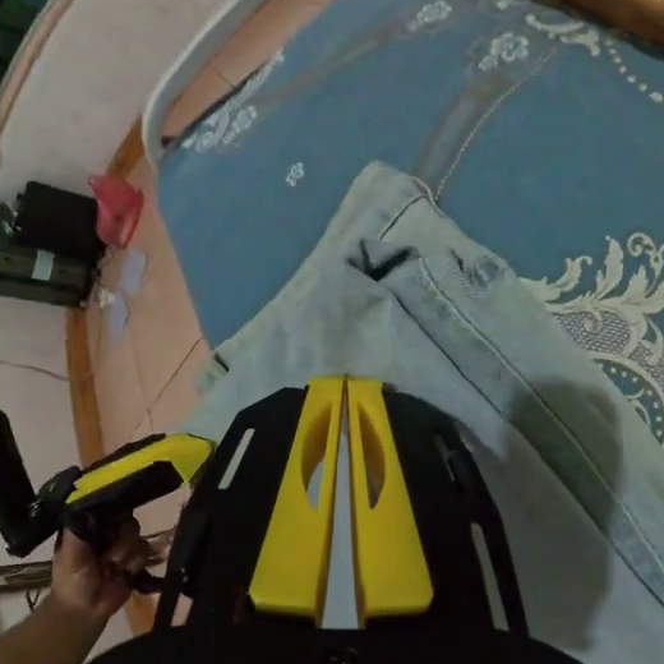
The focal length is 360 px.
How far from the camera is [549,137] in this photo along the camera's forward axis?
0.222m

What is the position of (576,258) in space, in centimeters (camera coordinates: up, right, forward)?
(5.3, 15.5, 20.0)

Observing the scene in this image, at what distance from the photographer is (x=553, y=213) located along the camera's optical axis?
0.213m

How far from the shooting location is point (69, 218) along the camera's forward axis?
7.282 feet

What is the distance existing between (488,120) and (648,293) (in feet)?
0.580

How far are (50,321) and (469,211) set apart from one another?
10.005 feet

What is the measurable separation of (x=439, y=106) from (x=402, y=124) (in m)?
0.036

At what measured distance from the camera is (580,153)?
0.208 metres

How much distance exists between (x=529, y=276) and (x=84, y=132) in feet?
10.462

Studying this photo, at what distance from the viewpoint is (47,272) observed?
2.192m

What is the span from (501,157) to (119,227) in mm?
2504

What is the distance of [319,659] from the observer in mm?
39

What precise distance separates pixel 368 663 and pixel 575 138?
12.32 inches

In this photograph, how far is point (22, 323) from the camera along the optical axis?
2087 mm

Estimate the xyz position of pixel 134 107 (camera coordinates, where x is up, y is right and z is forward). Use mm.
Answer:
(1750, -1466, 2251)

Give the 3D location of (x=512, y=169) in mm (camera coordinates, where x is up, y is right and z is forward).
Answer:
(124, 129, 234)

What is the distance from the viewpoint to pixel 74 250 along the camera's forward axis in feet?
7.551

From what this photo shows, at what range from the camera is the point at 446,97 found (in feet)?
0.903
